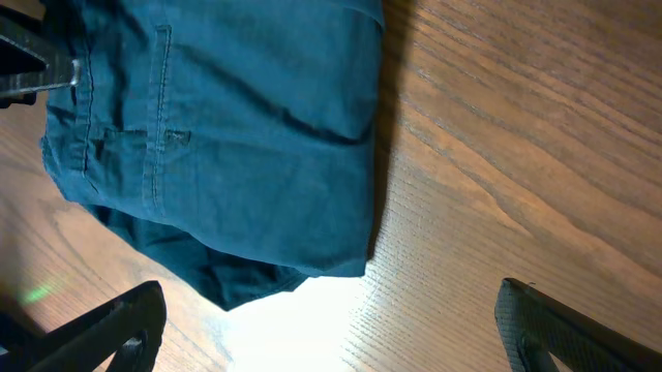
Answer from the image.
Operator: depth of point [281, 273]
Give it in inches.
Robot: Looking through the camera, point [281, 273] is about 10.6 inches away.
Operator: Judging by depth only, is point [101, 224] nearer to the viewer than point [434, 270]?
Robot: No.
Operator: Point [14, 130] is how far from the camera in inches?
Robot: Looking through the camera, point [14, 130] is about 12.8 inches away.
Operator: Is point [389, 329] at less than 8.1 inches from the camera?
Robot: No.
Operator: What is the Euclidean distance between point [14, 130] and point [389, 329] in inches?
Robot: From point [14, 130] to point [389, 329] it is 15.6 inches.
Operator: Camera-to-point [512, 208] range in inches?
Robot: The depth at point [512, 208] is 8.7 inches.
